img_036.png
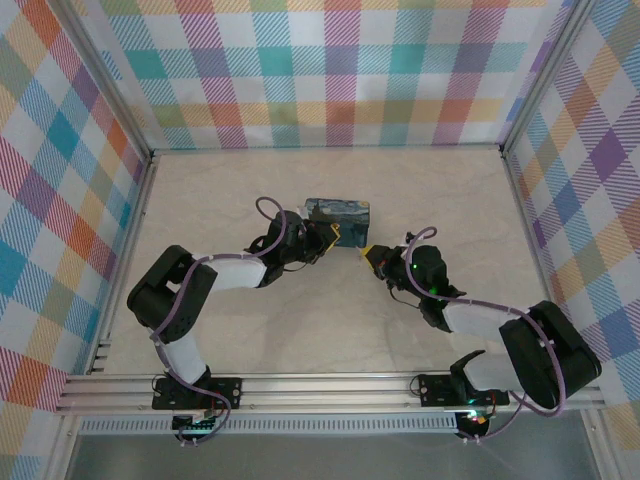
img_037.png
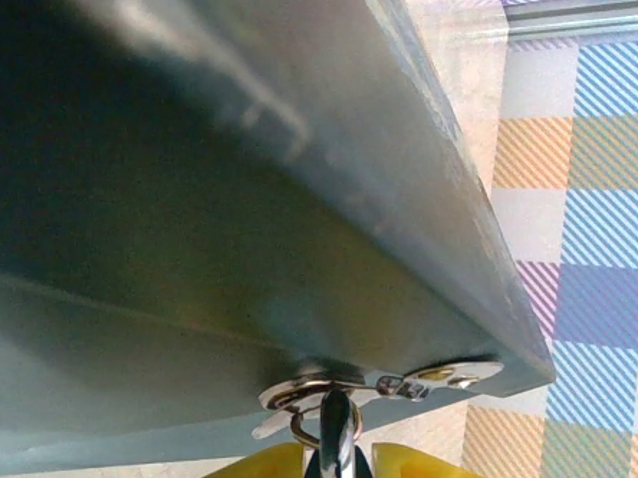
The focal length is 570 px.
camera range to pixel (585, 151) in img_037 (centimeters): 65
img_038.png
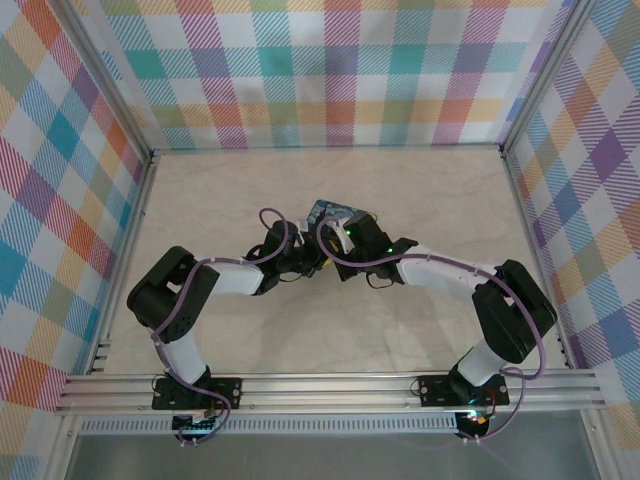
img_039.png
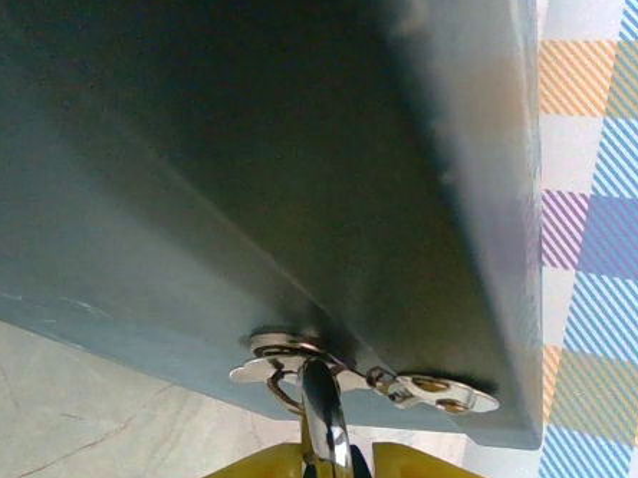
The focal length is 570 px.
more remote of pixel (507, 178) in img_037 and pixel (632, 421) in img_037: pixel (507, 178) in img_037
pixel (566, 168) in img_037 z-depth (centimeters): 66
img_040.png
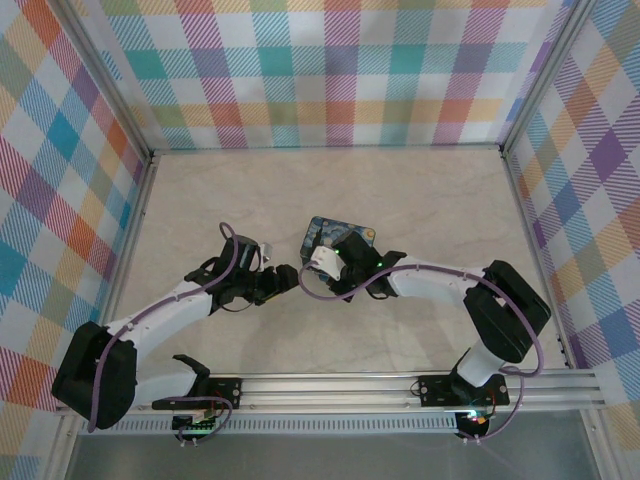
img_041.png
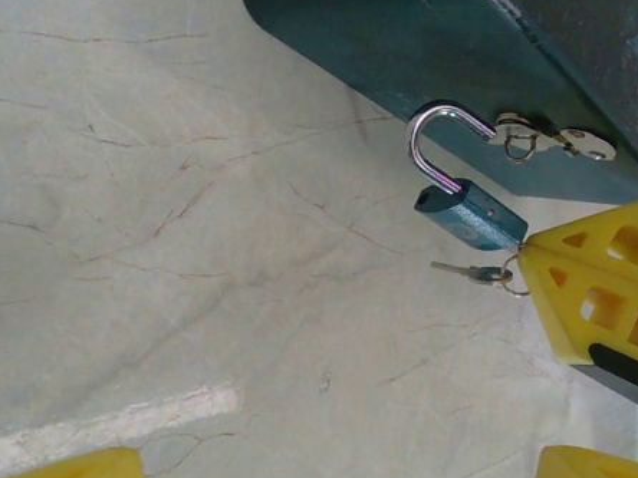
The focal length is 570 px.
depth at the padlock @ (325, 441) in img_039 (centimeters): 7
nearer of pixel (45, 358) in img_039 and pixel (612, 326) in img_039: pixel (45, 358) in img_039
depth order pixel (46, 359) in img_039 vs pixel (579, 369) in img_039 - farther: pixel (579, 369) in img_039
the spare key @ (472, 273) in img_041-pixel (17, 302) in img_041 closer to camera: pixel (17, 302) in img_041
